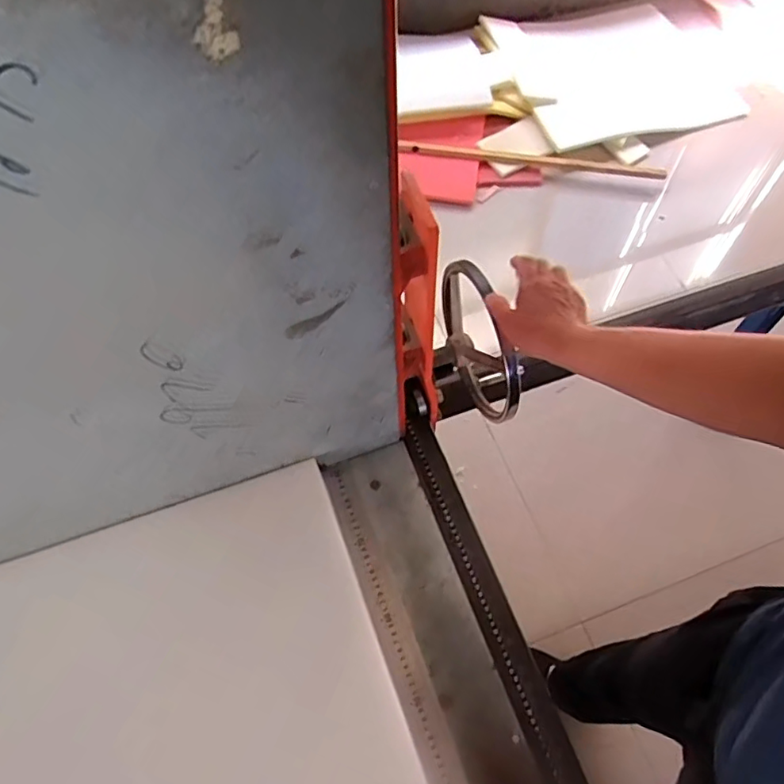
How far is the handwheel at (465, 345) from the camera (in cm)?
80.1
